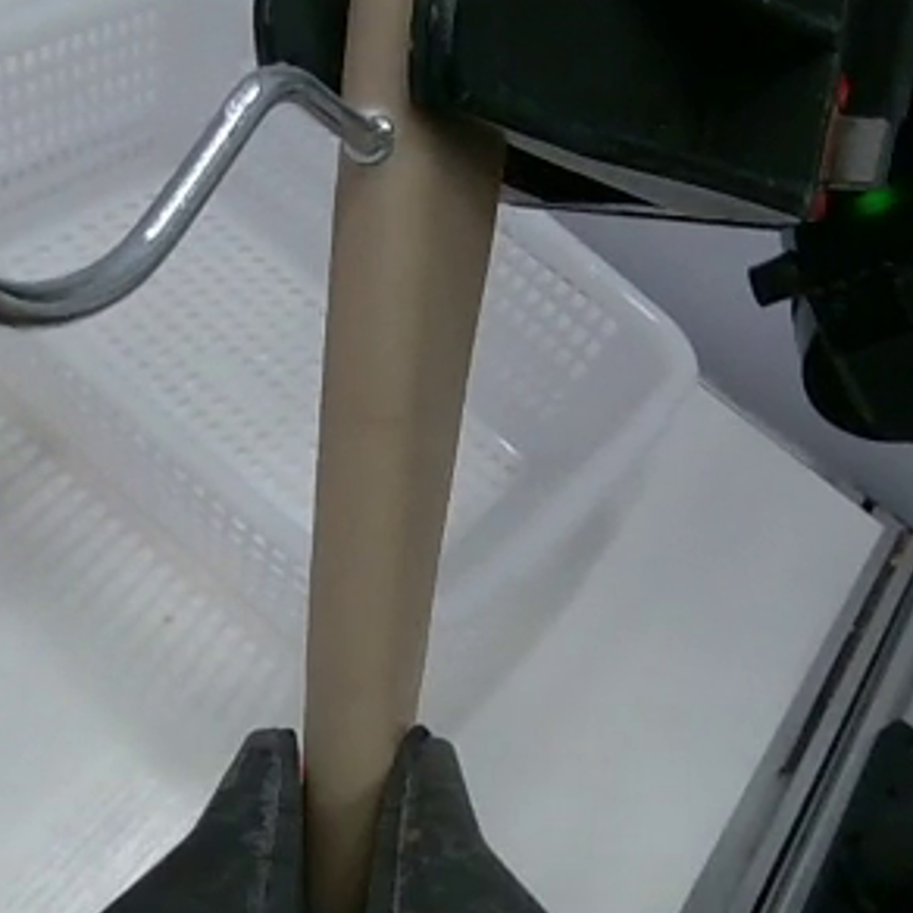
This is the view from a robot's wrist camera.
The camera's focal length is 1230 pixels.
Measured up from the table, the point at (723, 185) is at 37.0 cm.
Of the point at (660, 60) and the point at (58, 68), the point at (58, 68) is lower.
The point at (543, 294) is 7.6 cm above the table.
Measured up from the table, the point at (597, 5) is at 39.0 cm.
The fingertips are 32.4 cm off the table.
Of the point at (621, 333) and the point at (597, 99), the point at (621, 333) is lower.
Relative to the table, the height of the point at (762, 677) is 0.0 cm.
